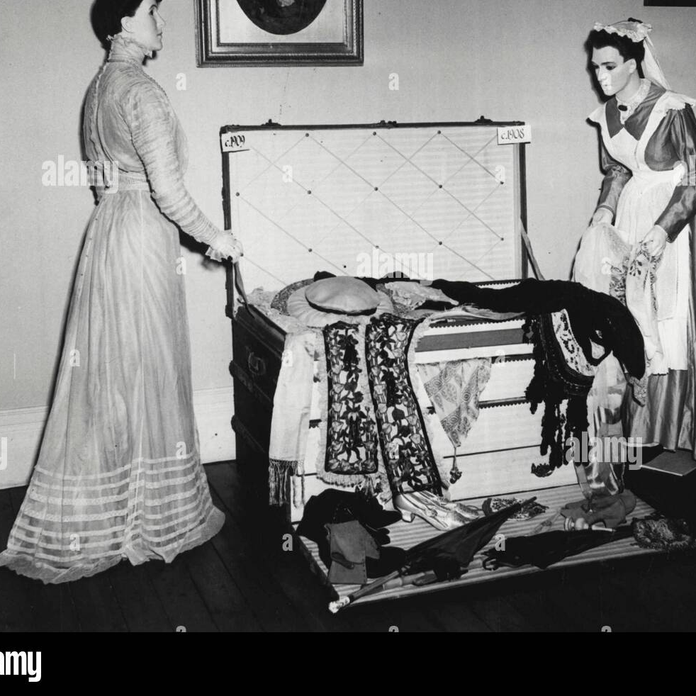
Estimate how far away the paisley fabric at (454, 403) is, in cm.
386.9
